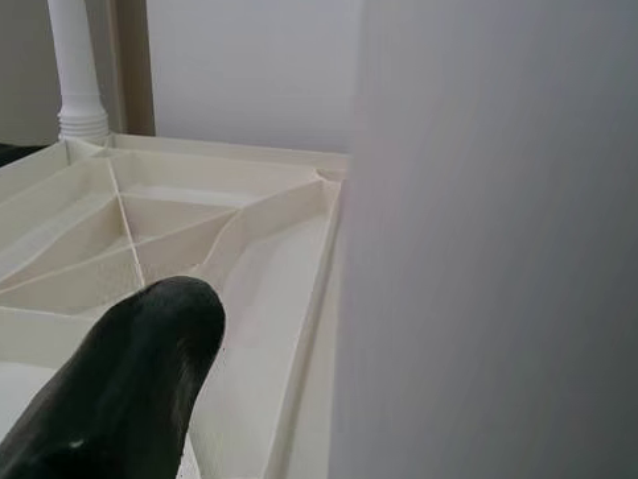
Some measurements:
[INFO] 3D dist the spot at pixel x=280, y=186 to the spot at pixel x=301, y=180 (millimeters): 22
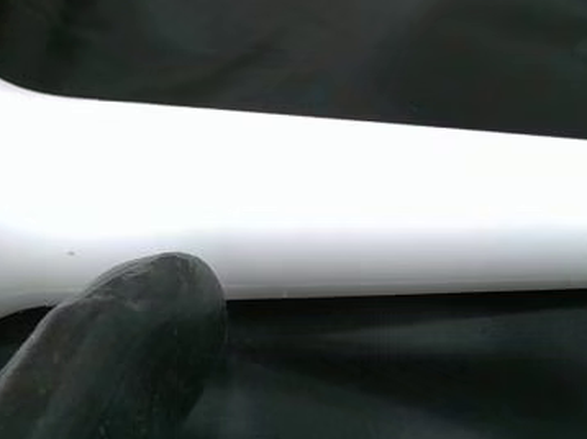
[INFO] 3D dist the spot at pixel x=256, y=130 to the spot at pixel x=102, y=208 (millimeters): 31
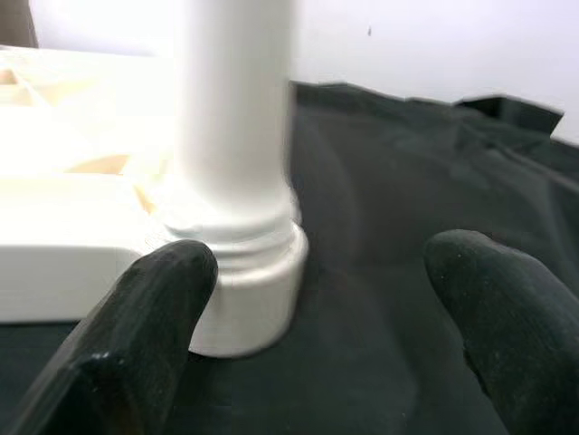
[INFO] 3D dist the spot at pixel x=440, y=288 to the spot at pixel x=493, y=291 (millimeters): 23
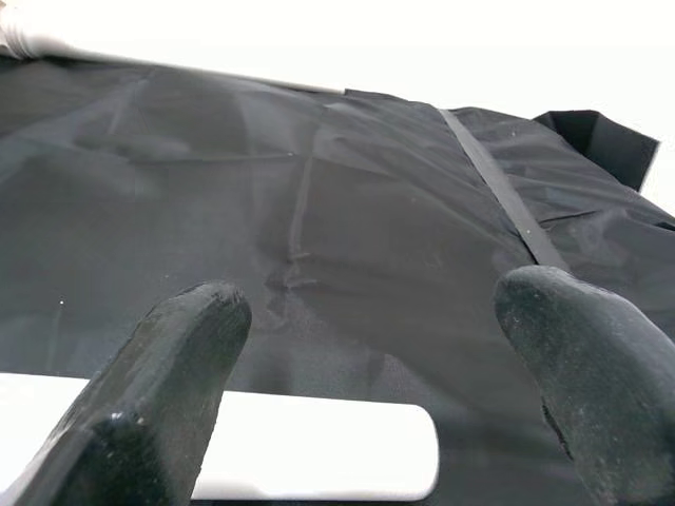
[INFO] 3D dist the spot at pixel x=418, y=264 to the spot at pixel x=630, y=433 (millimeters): 178
